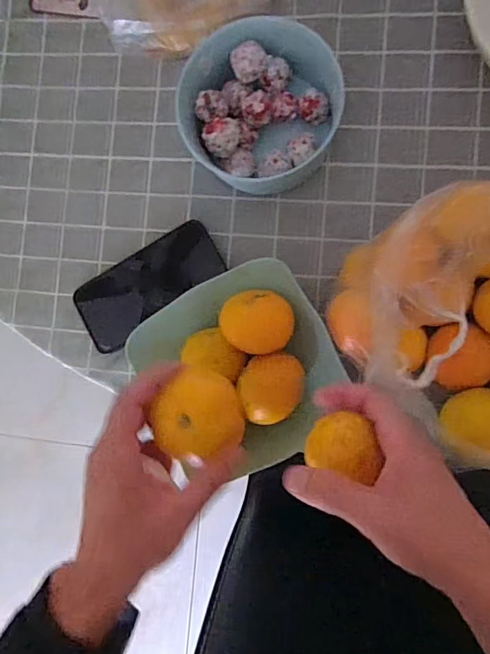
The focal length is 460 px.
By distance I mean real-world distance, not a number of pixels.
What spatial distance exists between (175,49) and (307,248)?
24.7 cm

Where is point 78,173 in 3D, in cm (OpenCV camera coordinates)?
(-18.8, -17.4, 52.3)

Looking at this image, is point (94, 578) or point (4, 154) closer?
point (94, 578)

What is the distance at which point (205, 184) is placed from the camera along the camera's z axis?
49.1cm

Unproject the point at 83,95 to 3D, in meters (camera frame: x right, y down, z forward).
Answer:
(-0.186, -0.267, 0.527)

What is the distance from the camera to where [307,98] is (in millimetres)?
439

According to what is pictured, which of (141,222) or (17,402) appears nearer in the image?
(141,222)

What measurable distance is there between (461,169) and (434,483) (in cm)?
31.5

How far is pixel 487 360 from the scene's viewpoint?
406 mm

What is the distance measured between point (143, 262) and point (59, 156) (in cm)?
16.3

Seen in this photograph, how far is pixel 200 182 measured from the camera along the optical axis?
1.617 ft

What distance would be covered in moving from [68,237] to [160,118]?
6.62 inches

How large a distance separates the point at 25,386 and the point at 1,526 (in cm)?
52.0

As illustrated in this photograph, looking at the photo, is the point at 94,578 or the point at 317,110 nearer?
the point at 94,578

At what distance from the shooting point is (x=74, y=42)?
1.746ft

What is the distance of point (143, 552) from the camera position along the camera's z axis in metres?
0.301

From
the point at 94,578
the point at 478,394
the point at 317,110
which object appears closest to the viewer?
the point at 94,578

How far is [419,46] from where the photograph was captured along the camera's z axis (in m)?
0.458

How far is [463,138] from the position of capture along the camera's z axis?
447mm

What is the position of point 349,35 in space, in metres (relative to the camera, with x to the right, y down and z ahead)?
(0.109, -0.305, 0.469)

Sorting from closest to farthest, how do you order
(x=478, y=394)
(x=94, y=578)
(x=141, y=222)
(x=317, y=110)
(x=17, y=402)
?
(x=94, y=578)
(x=478, y=394)
(x=317, y=110)
(x=141, y=222)
(x=17, y=402)

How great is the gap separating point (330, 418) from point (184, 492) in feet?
0.358

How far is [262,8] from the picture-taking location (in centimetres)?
46.4
